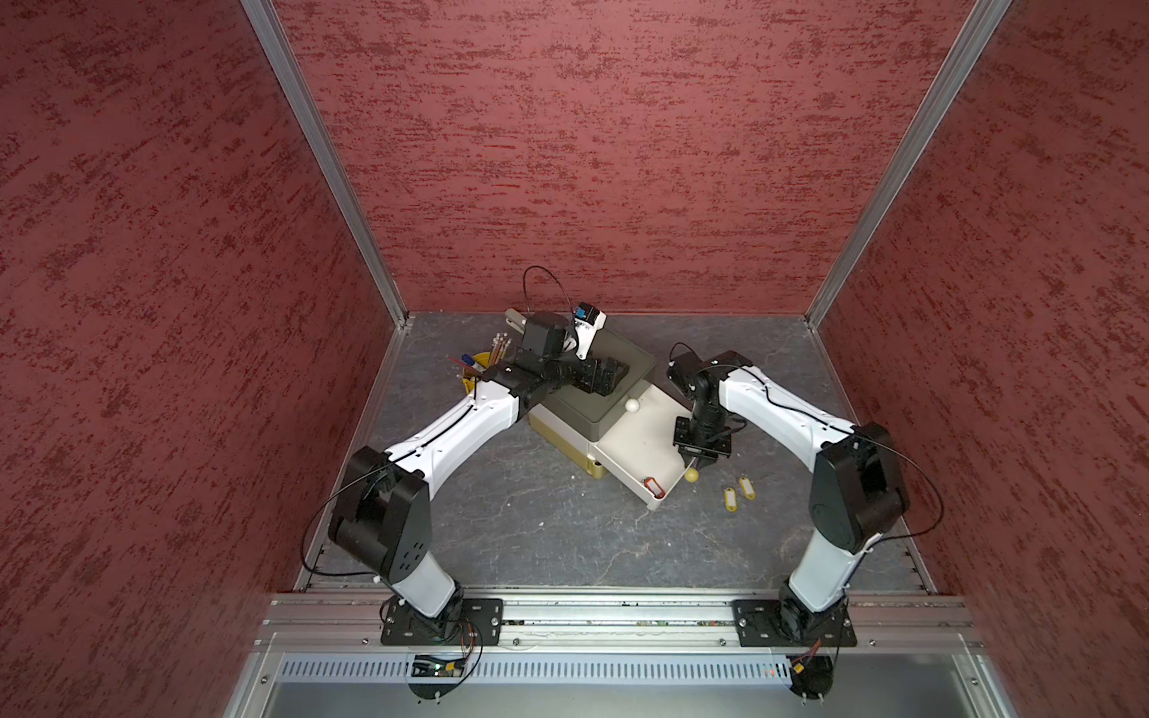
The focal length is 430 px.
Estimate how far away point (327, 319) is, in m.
0.93
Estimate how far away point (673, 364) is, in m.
0.77
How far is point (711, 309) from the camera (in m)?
1.26
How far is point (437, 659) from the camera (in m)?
0.75
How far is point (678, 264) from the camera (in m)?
1.13
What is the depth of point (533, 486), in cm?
91.8
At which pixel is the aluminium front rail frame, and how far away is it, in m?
(909, 626), 0.775 m
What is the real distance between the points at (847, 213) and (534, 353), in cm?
85.1
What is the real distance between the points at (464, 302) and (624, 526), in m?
0.75
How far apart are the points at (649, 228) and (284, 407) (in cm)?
85.4
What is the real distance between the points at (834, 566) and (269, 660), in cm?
89.9
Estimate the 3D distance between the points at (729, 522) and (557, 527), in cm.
34.5
